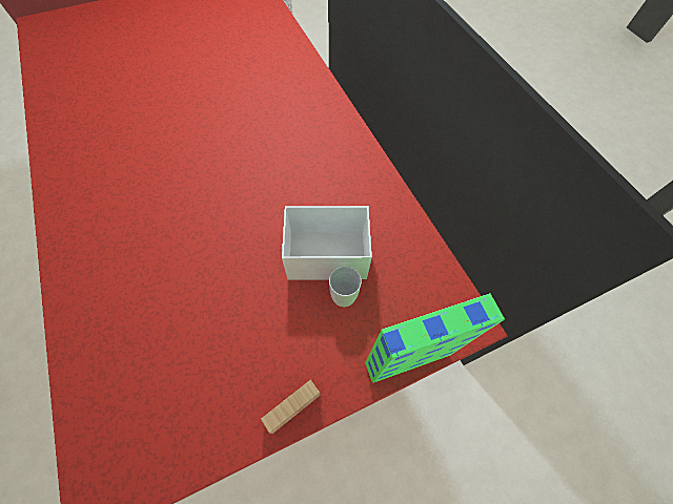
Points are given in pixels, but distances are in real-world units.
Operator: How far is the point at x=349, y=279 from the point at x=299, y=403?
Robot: Around 23.6cm.
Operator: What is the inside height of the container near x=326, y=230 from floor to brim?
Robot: Around 9.7cm.
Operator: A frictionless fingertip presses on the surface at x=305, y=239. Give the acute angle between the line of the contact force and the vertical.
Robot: Around 0 deg.
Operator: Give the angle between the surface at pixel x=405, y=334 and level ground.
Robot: Around 0 deg.
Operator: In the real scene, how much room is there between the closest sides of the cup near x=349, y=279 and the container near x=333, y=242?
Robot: Around 0.6cm.
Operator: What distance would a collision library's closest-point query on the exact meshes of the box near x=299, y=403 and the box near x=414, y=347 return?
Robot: Around 9.2cm.
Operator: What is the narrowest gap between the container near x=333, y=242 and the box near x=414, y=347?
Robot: Around 15.0cm.
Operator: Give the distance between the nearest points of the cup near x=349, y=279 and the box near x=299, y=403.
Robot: Around 14.3cm.
